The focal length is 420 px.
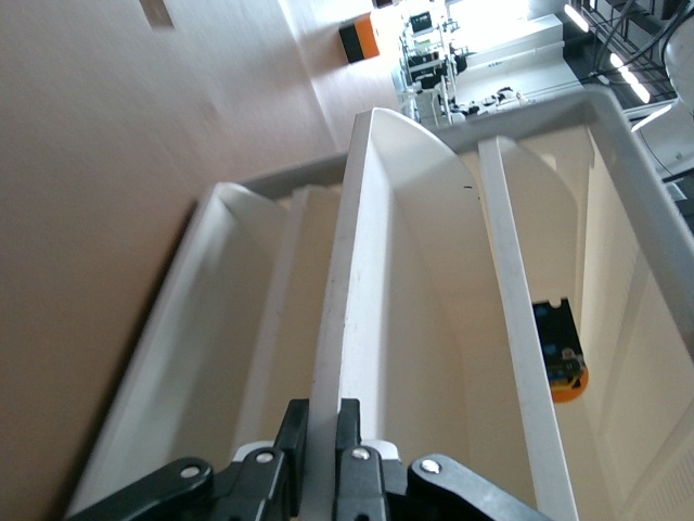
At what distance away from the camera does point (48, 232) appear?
0.214 meters

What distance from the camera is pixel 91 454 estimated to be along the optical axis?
0.215 meters

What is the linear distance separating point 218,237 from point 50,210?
11.2 cm

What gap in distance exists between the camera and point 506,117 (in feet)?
0.872

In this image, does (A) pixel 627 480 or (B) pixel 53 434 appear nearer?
(B) pixel 53 434

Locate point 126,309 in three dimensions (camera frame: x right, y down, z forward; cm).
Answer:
(-13.4, 2.7, 25.1)

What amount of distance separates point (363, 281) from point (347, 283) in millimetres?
40

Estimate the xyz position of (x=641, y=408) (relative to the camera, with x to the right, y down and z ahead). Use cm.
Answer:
(18.8, 9.3, 26.9)

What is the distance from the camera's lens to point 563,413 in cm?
43.5

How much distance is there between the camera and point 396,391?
22.9 cm

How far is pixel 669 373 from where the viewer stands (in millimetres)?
212

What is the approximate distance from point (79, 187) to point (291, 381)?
0.161 metres

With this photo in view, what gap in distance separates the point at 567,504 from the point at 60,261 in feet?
0.825

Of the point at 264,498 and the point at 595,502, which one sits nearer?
the point at 264,498

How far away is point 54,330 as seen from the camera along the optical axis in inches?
8.23

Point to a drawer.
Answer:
(358, 327)

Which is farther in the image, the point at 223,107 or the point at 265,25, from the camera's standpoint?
the point at 265,25

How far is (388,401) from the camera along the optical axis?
0.219 meters
